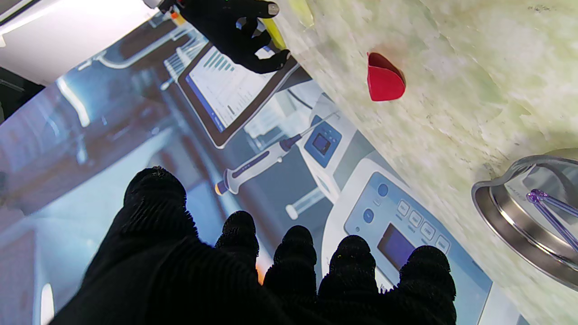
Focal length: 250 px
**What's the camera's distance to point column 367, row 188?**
63.6 cm.

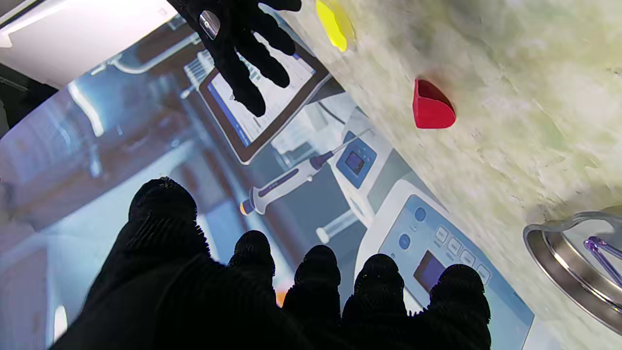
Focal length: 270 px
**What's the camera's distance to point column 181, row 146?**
86.4 cm.

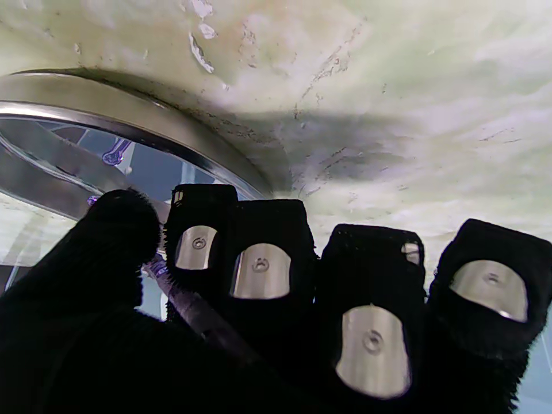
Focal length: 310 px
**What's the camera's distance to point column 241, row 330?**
7.0 cm.

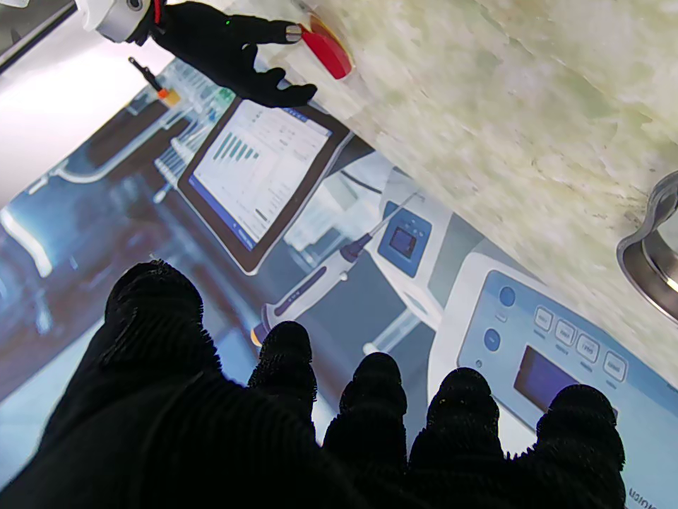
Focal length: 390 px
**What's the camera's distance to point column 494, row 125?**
30.9 cm.

